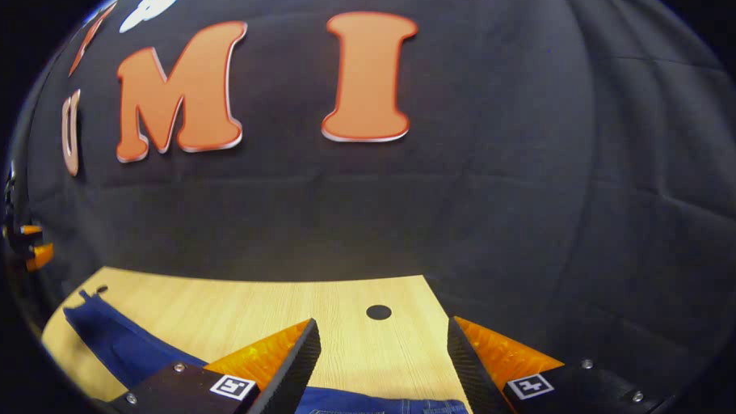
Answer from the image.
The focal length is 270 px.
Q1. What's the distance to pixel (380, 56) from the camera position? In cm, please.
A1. 40.2 cm.

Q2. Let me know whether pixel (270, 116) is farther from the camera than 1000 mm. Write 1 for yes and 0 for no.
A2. 0

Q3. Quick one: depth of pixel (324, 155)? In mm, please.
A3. 495 mm.

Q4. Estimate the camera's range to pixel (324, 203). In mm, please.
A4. 548 mm.

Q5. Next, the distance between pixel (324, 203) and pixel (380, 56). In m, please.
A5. 0.358 m.

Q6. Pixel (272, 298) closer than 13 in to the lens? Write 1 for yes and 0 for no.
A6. 0

